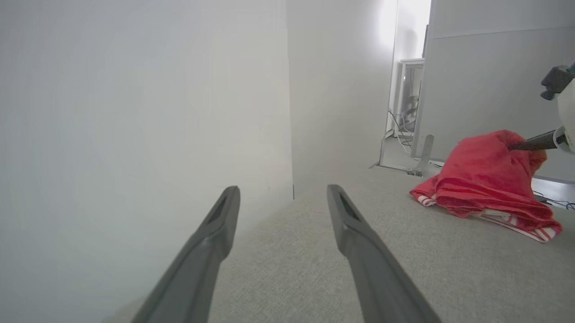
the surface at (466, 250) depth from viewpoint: 258 mm
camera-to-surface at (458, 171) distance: 372 mm
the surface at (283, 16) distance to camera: 514 mm
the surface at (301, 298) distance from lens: 214 mm
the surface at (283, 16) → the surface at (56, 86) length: 449 mm
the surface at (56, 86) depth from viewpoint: 257 mm
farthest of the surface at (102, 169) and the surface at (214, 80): The surface at (214, 80)
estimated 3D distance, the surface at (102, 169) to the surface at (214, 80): 235 mm
